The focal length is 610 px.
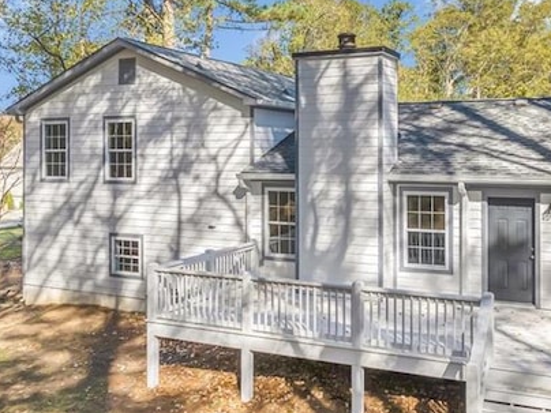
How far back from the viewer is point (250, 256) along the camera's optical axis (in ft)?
41.1

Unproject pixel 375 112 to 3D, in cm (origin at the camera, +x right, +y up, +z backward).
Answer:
(178, 167, -1074)

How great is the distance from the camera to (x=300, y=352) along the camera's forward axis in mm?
8837

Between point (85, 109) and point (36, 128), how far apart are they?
1.61 metres

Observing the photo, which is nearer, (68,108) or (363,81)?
(363,81)

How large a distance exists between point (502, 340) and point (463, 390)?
107 cm

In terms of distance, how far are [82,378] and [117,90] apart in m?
6.80

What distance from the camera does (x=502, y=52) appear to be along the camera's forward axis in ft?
125

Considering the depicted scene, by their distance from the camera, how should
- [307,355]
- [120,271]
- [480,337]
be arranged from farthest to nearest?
[120,271]
[307,355]
[480,337]

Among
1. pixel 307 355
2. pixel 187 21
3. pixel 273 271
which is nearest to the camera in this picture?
pixel 307 355

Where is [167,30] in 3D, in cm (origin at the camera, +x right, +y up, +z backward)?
(-481, 789, -2812)

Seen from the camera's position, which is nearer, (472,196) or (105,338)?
(472,196)

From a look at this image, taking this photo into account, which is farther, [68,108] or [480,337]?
[68,108]

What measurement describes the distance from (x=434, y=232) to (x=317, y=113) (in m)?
3.08

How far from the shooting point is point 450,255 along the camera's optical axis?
35.3 feet

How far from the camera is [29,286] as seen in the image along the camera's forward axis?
16.3 m

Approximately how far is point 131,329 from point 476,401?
8574 mm

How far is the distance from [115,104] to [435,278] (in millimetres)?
8476

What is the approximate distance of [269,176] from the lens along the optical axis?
1222 centimetres

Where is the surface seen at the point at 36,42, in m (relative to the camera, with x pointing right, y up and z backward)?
(-10.34, 7.11, -27.82)

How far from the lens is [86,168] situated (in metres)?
15.1

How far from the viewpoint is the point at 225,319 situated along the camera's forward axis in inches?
377

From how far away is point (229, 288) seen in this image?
9.78 metres
